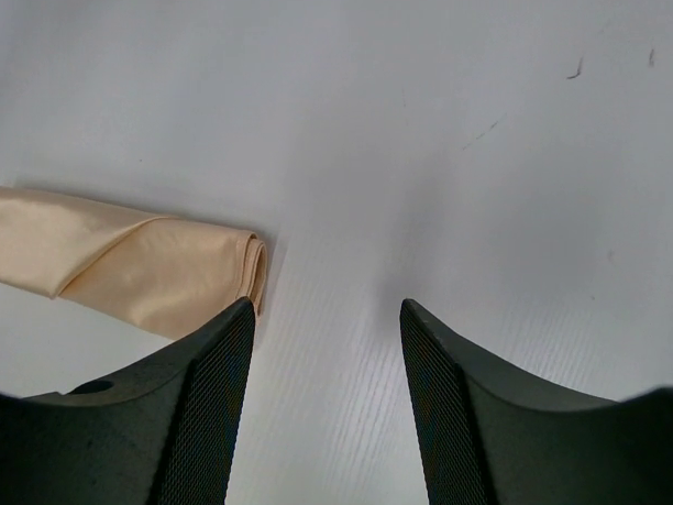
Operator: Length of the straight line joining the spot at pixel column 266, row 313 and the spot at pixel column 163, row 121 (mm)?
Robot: Close to 183 millimetres.
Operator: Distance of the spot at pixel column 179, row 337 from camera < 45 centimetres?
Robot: Yes.
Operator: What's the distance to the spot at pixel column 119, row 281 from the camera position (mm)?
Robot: It's roughly 346 millimetres from the lens.
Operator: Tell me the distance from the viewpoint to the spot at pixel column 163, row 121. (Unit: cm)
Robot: Close to 35.7 centimetres.
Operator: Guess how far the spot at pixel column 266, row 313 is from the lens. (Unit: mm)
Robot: The camera is 321 millimetres from the spot at pixel column 266, row 313.
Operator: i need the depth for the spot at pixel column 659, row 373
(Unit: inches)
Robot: 10.0 inches.
